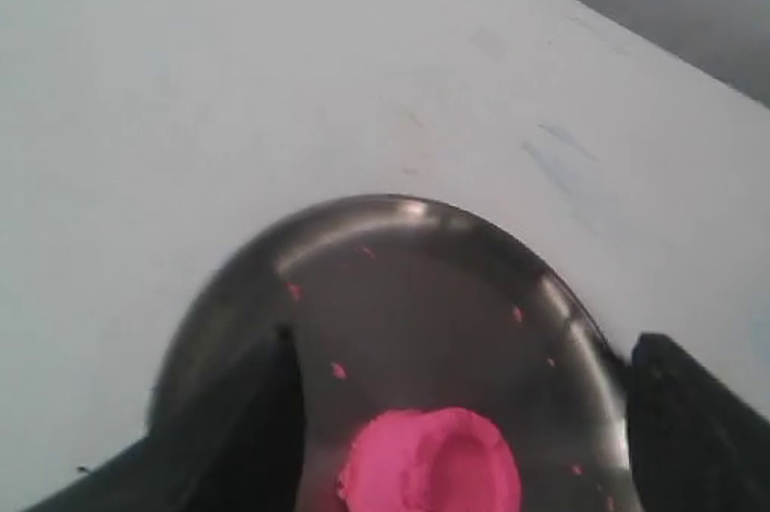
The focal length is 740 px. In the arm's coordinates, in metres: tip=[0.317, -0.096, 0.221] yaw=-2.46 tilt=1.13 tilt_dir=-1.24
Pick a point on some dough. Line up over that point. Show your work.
Dough: pixel (432, 491)
Spot straight below the gripper: below the picture
Offset right in the picture ≈ 0.105 m
Offset up in the picture ≈ 0.039 m
Picture right, in the arm's axes = (cos(yaw), sin(yaw)) = (cos(-2.46), sin(-2.46)) = (-0.777, -0.630)
Picture up, in the arm's axes = (-sin(yaw), cos(yaw)) = (0.630, -0.777)
Move = offset right × picture right + offset up × picture up = 0.105 × (-0.777, -0.630) + 0.039 × (0.630, -0.777) = (-0.057, -0.096) m
New position = tip + move = (0.317, -0.096) + (-0.057, -0.096) = (0.260, -0.192) m
Length of the move = √((-0.057)² + (-0.096)²) = 0.112 m
Lined up to begin with (within 0.02 m)? 0.112 ≥ 0.02, so no
